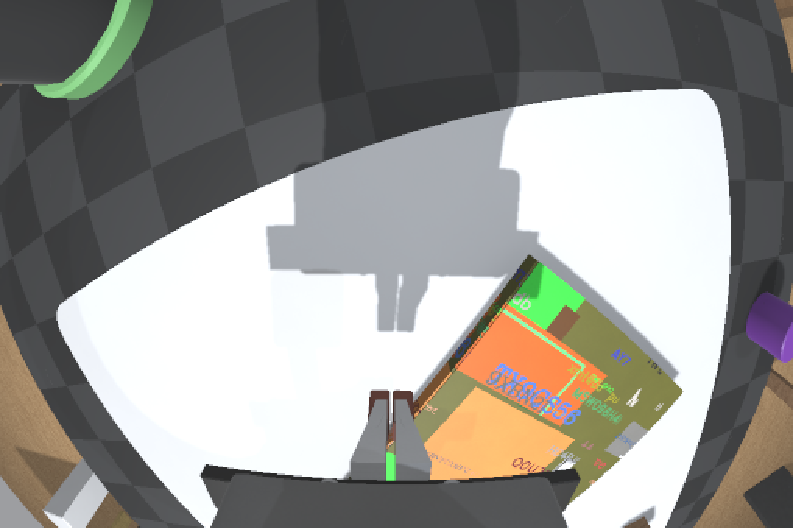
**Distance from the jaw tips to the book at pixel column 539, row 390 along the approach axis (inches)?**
0.8 in.

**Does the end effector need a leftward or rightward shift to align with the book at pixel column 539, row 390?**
Right.

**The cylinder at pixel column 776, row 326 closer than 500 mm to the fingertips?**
Yep.

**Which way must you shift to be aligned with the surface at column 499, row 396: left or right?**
Right.

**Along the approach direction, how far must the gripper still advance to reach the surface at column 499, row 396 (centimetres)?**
2.1 cm.

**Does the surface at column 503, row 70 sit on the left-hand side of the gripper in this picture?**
Nope.

